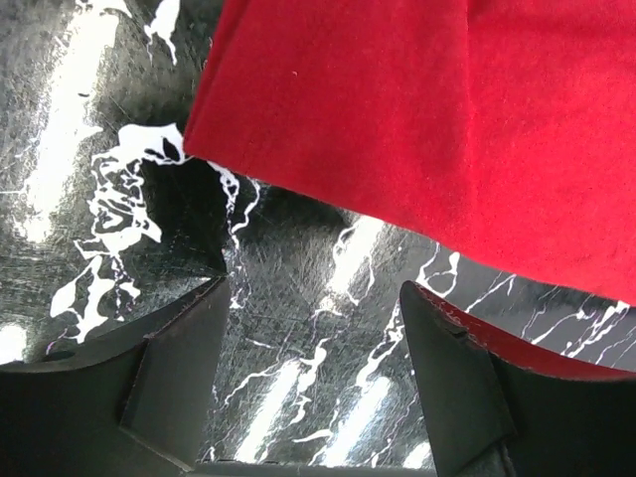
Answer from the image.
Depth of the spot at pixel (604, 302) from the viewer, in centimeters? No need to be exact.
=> 25 cm
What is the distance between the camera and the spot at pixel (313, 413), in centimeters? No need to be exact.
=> 21 cm
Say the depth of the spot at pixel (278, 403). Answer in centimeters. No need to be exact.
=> 20 cm
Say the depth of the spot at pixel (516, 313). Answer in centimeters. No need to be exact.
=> 23 cm
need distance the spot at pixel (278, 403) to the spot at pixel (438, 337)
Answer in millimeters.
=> 121 mm
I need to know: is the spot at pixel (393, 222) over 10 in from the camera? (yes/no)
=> no
